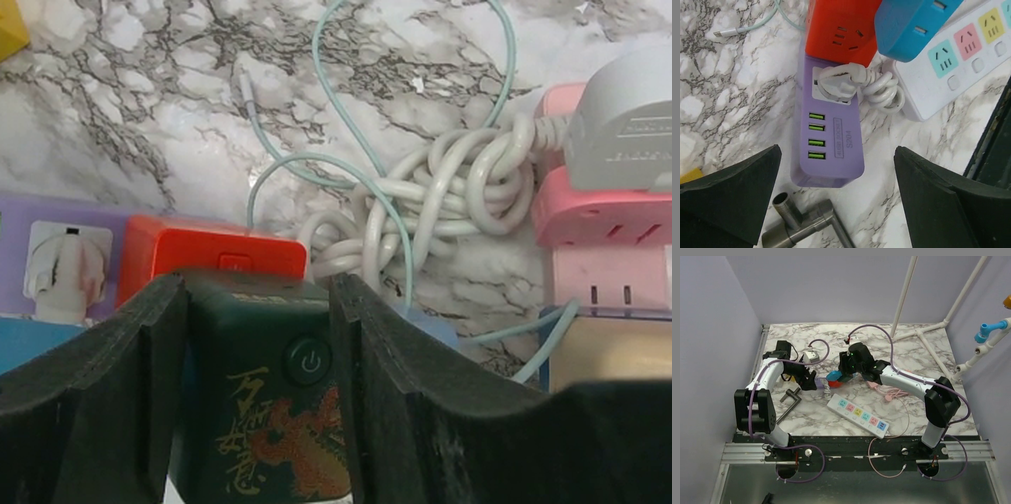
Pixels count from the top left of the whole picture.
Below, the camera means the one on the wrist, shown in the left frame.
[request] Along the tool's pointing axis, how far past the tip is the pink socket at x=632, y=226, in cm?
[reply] approx. 4.7 cm
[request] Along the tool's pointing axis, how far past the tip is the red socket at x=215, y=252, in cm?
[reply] approx. 3.3 cm
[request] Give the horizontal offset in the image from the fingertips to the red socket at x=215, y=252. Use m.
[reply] left by 0.017 m
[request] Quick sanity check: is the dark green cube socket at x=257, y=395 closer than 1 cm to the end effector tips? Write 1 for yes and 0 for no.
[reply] 0
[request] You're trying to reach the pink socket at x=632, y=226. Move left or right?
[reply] right
